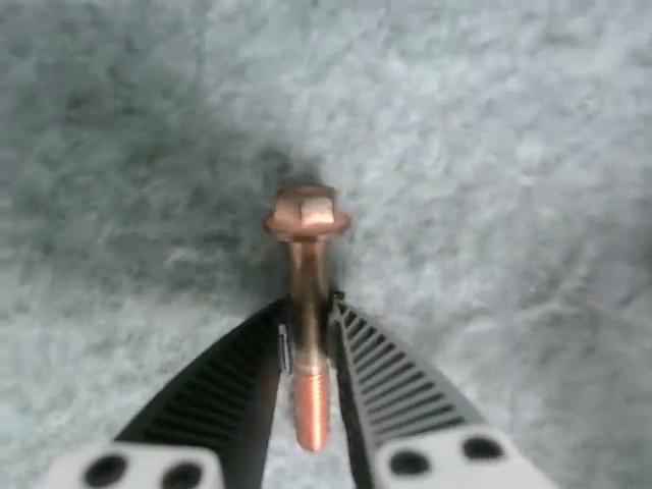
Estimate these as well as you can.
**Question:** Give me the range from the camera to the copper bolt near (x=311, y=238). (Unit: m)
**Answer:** Looks like 0.106 m.

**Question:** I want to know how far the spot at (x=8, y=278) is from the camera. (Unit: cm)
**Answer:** That's 12.3 cm.

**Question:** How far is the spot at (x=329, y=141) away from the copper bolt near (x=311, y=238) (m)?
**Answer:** Looks like 0.028 m.

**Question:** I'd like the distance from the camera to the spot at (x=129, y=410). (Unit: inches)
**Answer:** The spot at (x=129, y=410) sits about 5.3 in away.

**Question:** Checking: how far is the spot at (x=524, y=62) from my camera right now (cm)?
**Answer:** I'd estimate 11.6 cm.

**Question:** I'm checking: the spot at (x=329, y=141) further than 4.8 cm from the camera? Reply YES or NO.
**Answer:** YES

